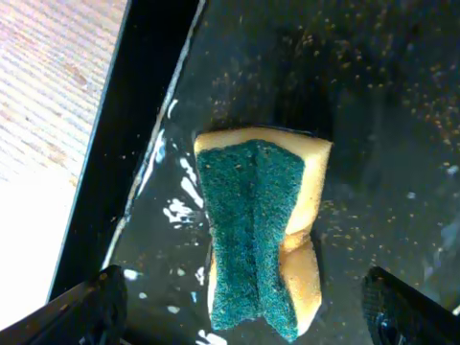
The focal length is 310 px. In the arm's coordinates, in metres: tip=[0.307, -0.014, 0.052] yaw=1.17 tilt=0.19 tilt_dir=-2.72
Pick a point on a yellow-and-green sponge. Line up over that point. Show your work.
Yellow-and-green sponge: at (261, 239)
Going straight down, the gripper lands at: (251, 244)
Gap right in the image: about 0.003 m
Gap up in the image: about 0.002 m
Image right, in the arm's axes = (cos(yaw), sin(yaw)) = (cos(1.17), sin(1.17)) = (0.390, 0.921)
Image up, in the arm's axes = (-sin(yaw), cos(yaw)) = (-0.921, 0.390)
Move = gap right * image right + gap up * image up = 0.003 * (0.390, 0.921) + 0.002 * (-0.921, 0.390) = (-0.001, 0.004) m
Target = tip + move = (0.307, -0.014) + (-0.001, 0.004) = (0.306, -0.010) m
Length of the move = sqrt((-0.001)^2 + 0.004^2) = 0.004 m
Lined up to begin with (within 0.02 m)? 0.004 < 0.02, so yes
